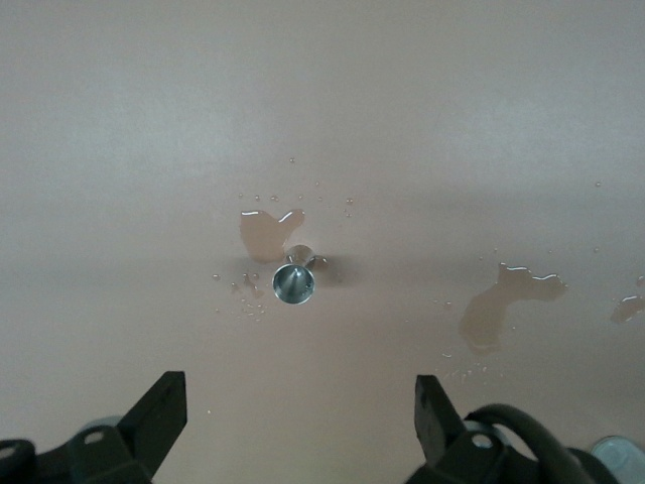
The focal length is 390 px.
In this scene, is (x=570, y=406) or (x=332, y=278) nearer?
(x=332, y=278)

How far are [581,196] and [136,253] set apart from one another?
632 millimetres

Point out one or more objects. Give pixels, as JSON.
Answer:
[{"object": "small shiny metal cup", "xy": [293, 282]}]

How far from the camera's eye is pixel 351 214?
1.785ft

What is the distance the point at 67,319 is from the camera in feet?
1.881

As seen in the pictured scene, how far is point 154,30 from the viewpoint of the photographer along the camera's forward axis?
19.50 inches

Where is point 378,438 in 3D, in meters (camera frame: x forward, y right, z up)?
(0.616, 0.084, -0.304)

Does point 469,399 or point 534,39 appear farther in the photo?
point 469,399

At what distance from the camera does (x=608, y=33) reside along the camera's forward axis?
19.65 inches

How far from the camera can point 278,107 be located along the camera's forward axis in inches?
20.27

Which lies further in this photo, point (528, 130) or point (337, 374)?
point (337, 374)

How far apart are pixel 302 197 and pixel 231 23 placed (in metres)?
0.238

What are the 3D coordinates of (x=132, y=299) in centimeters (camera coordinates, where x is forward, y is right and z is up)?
(56.8, -28.2, -7.9)

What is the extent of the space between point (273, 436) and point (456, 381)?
297 mm

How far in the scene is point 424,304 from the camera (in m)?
0.572

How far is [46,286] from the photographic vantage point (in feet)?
1.849

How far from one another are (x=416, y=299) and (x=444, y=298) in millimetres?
42

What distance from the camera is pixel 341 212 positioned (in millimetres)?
543
